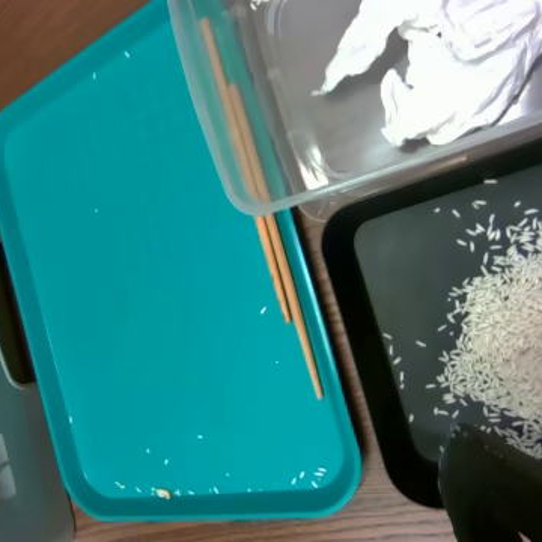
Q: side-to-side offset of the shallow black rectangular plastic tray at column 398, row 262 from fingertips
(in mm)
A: 125 mm to the right
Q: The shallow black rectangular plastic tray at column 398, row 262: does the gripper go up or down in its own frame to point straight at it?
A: Down
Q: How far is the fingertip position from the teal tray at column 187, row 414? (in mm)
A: Approximately 333 mm
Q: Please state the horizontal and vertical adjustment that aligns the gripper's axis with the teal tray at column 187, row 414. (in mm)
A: 17 mm to the left / 214 mm down
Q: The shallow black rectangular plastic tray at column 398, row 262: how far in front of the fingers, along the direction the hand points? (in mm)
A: Approximately 222 mm
